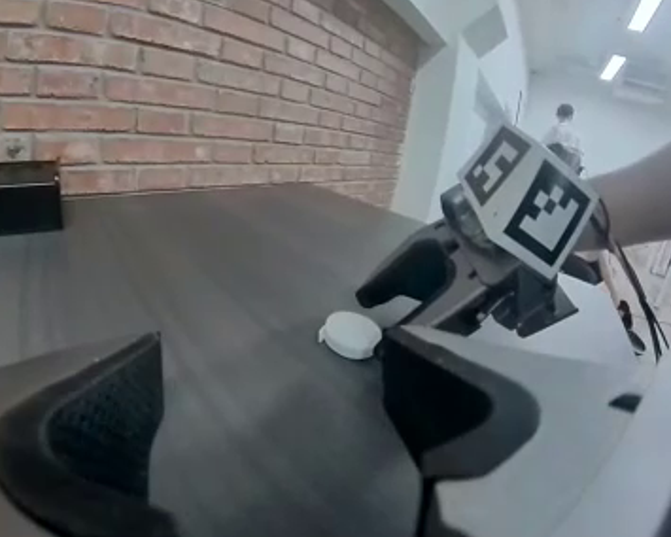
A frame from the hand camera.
Is pixel (x=123, y=352) nearer to the point the photo was taken from than pixel (x=76, y=25)? True or false? -> True
What's the 3D distance pixel (x=335, y=231) to pixel (x=176, y=348), in centimeters? Roughly is fine. -> 37 cm
In this picture, how far from the camera is pixel (x=86, y=0), in centimeters? Roughly is fine. -> 22 cm
